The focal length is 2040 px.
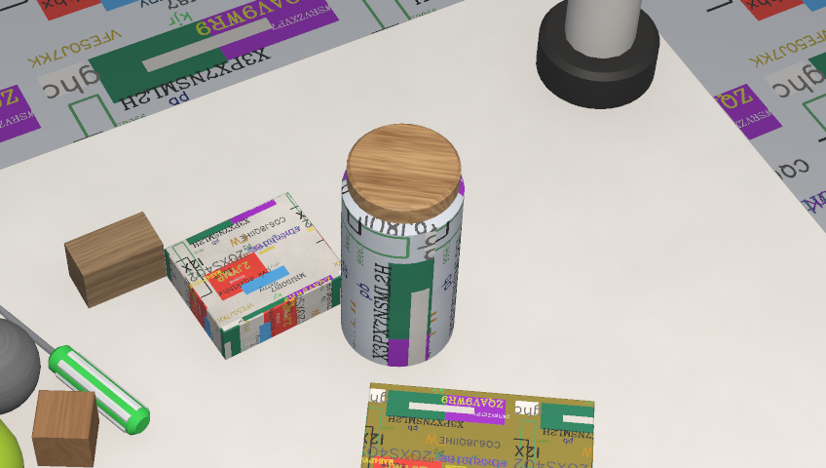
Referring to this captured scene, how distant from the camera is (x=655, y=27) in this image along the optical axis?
135.6 cm

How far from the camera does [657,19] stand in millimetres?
2502

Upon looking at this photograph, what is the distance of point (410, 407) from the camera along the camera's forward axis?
1117 mm

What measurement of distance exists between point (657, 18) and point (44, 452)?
58.73 inches

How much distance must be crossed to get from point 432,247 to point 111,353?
0.726 feet

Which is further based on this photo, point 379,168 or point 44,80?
point 44,80

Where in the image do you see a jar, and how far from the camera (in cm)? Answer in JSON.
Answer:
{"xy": [400, 244], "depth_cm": 112.0}

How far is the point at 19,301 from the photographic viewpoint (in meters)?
1.241

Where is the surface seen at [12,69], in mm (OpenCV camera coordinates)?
(-476, -195, 2418)

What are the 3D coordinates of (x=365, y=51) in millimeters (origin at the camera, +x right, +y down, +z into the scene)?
(-32, -124, 1381)

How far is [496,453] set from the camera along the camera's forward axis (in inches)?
43.29

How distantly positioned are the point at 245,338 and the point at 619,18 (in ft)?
1.052

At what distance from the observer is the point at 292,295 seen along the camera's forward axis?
1.214 metres

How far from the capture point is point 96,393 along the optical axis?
118.0 cm

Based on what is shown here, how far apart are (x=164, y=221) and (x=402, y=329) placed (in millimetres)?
192

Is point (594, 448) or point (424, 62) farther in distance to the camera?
point (424, 62)

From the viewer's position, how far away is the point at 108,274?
1.225m

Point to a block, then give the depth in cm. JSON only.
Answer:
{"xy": [115, 259], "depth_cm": 122.3}

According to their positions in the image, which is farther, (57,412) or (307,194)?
(307,194)
